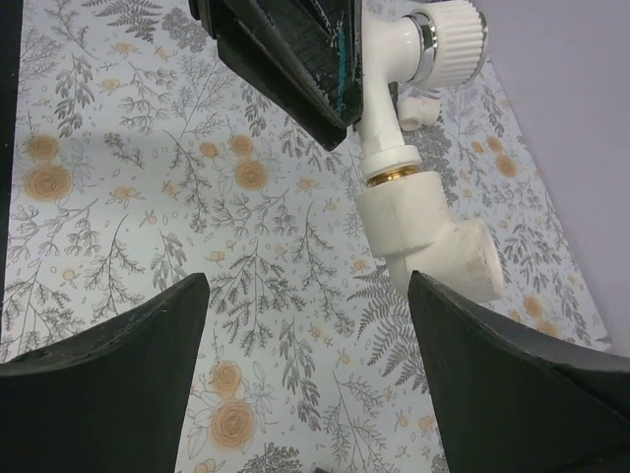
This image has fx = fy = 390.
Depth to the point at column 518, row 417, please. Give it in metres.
0.07 metres.
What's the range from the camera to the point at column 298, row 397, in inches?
15 inches.
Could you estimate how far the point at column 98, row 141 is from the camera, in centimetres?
40 centimetres.
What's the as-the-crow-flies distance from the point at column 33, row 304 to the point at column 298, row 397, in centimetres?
25 centimetres.
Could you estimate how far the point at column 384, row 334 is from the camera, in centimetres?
43 centimetres.
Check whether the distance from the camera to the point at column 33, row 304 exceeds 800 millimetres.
No.
